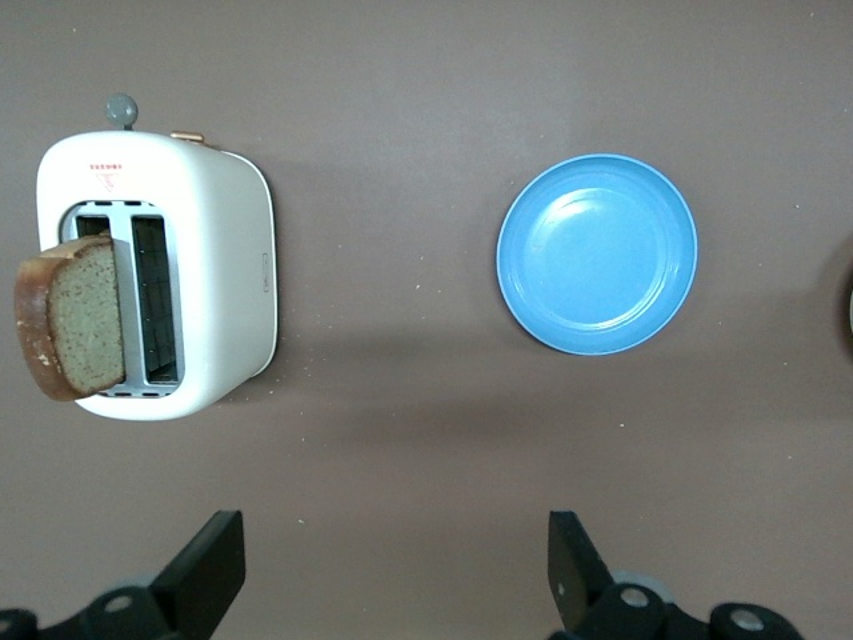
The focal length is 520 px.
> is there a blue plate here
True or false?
true
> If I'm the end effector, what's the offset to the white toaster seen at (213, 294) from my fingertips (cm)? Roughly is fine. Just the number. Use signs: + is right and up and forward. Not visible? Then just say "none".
-16, 7, 24
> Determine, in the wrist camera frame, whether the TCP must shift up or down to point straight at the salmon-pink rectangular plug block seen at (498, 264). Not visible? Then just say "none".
none
